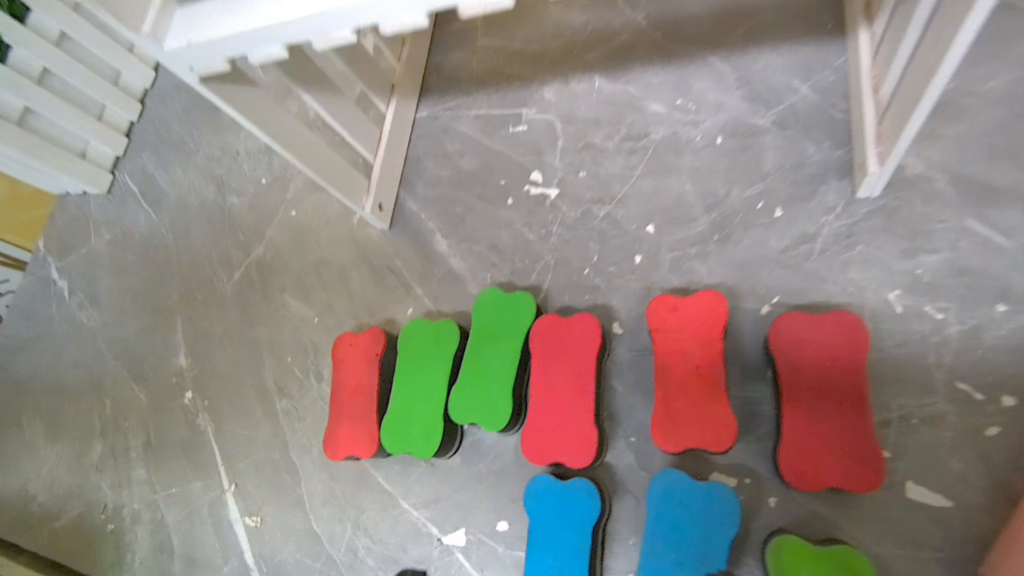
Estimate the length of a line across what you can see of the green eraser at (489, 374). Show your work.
Actual span ≈ 6.9 cm
Endpoints: (482, 427), (502, 291)
Span in pixels = sqrt((502 - 482)^2 + (427 - 291)^2) = 137 px
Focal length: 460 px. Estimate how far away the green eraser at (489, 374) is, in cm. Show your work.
Depth = focal length * actual span / span in pixels = 460 * 6.9 / 137 = 23.2 cm
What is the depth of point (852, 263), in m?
0.22
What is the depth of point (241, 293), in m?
0.34
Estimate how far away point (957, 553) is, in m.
0.18
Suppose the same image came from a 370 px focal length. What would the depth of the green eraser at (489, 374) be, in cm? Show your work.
Depth = focal length * actual span / span in pixels = 370 * 6.9 / 137 = 18.6 cm
